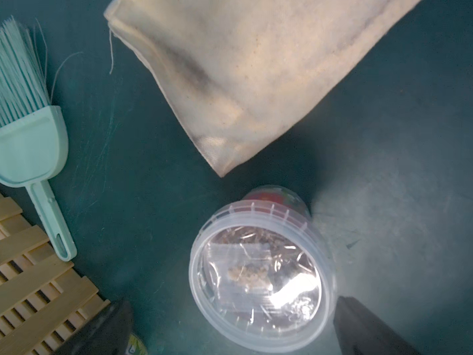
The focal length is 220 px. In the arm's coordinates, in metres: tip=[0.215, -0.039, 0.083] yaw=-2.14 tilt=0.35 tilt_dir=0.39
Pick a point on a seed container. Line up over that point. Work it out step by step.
Seed container: pixel (259, 276)
Going straight down, the gripper lands at: (243, 283)
Offset right in the image ≈ 0.008 m
Offset up in the image ≈ 0.005 m
Image right, in the arm's axes = (cos(yaw), sin(yaw)) = (cos(-2.14), sin(-2.14)) = (-0.539, -0.842)
Image up, in the arm's axes = (-sin(yaw), cos(yaw)) = (0.842, -0.539)
Move = offset right × image right + offset up × image up = 0.008 × (-0.539, -0.842) + 0.005 × (0.842, -0.539) = (0.000, -0.009) m
Target = tip + move = (0.215, -0.039) + (0.000, -0.009) = (0.215, -0.048) m
Distance to move = √(0.000² + (-0.009)²) = 0.009 m
Lined up to begin with (within 0.02 m)? 0.009 < 0.02, so yes
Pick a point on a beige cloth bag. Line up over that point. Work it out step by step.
Beige cloth bag: pixel (255, 85)
Going straight down, the gripper lands at: (243, 283)
Offset right in the image ≈ -0.005 m (measured in the arm's xy plane; from this camera angle, the point appears right of the landing spot)
Offset up in the image ≈ 0.094 m
Image right, in the arm's axes = (cos(yaw), sin(yaw)) = (cos(-2.14), sin(-2.14)) = (-0.539, -0.842)
Image up, in the arm's axes = (-sin(yaw), cos(yaw)) = (0.842, -0.539)
Move = offset right × image right + offset up × image up = -0.005 × (-0.539, -0.842) + 0.094 × (0.842, -0.539) = (0.082, -0.046) m
Target = tip + move = (0.215, -0.039) + (0.082, -0.046) = (0.297, -0.085) m
Distance to move = √(0.082² + (-0.046)²) = 0.094 m
Lined up to begin with (within 0.02 m)? 0.094 ≥ 0.02, so no
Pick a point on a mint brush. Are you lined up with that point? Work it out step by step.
Mint brush: pixel (18, 138)
Going straight down, the gripper lands at: (243, 283)
Offset right in the image ≈ -0.232 m
Offset up in the image ≈ 0.058 m
Image right, in the arm's axes = (cos(yaw), sin(yaw)) = (cos(-2.14), sin(-2.14)) = (-0.539, -0.842)
Image up, in the arm's axes = (-sin(yaw), cos(yaw)) = (0.842, -0.539)
Move = offset right × image right + offset up × image up = -0.232 × (-0.539, -0.842) + 0.058 × (0.842, -0.539) = (0.174, 0.164) m
Target = tip + move = (0.215, -0.039) + (0.174, 0.164) = (0.389, 0.125) m
Distance to move = √(0.174² + 0.164²) = 0.239 m
Lined up (within 0.02 m)? 0.239 ≥ 0.02, so no
